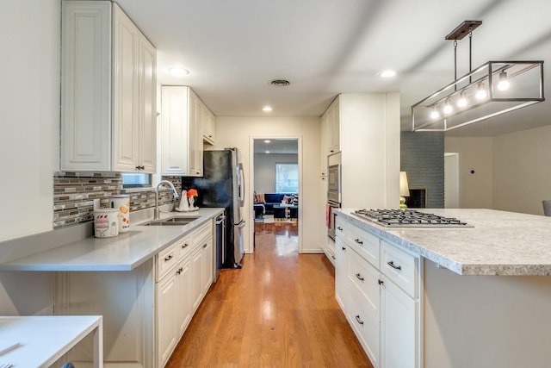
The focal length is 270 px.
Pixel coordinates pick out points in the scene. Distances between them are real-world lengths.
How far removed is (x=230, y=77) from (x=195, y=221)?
1.54 meters

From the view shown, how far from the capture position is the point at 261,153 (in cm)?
1039

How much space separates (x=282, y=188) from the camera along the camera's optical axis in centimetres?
1055

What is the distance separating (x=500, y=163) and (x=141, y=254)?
8.33 m

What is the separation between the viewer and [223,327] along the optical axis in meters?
2.30

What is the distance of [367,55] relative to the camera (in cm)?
241

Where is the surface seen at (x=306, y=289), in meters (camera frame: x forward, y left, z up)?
(3.13, -0.35, -1.20)

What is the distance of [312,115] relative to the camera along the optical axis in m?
4.59

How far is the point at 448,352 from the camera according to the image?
1175mm

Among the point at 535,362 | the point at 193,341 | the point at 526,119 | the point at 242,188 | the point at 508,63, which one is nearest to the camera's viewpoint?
the point at 535,362

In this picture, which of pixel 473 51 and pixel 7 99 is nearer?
pixel 7 99

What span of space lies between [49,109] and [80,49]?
1.39ft

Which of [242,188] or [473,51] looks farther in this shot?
[242,188]

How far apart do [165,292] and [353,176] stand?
8.41ft

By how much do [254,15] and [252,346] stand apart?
2349 millimetres

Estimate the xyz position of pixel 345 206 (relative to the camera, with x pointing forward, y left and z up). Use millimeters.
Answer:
(3479, -889, -284)

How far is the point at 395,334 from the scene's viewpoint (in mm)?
1408

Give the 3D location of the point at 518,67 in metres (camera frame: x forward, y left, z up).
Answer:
(2.76, -2.45, 1.17)

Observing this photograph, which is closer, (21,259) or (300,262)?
(21,259)

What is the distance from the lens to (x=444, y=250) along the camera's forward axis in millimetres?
1102

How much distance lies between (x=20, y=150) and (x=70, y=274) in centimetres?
70

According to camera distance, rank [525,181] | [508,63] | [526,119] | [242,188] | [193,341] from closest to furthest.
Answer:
1. [508,63]
2. [193,341]
3. [242,188]
4. [526,119]
5. [525,181]

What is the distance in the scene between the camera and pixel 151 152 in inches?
88.7
